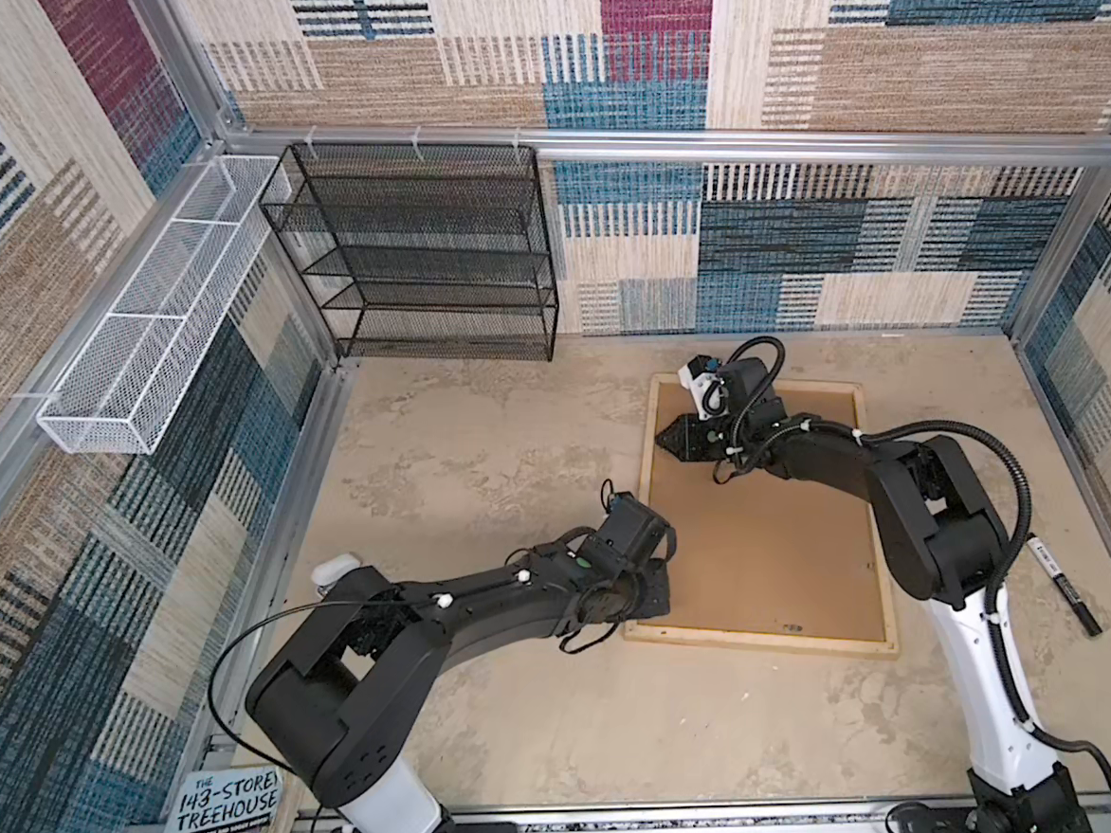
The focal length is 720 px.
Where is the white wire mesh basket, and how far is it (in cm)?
(208, 246), 87.3 cm
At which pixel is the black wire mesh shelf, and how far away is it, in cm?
(404, 250), 112.4 cm
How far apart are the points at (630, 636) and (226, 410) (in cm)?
62.1
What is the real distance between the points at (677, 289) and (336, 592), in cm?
83.2
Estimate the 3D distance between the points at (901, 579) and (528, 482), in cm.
57.0
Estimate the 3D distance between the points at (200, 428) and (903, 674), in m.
0.929
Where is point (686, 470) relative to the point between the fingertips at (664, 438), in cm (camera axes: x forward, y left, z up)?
-8.1, -3.0, -4.1
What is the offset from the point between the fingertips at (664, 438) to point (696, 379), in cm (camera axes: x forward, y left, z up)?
-6.5, -4.4, 8.5
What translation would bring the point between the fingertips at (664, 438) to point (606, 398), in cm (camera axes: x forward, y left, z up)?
8.1, 9.1, 6.1
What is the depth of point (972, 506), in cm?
64.6
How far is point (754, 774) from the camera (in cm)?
80.5
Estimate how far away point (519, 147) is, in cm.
93.5
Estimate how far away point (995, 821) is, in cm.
66.1
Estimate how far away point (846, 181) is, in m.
1.059
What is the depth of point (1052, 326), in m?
1.184
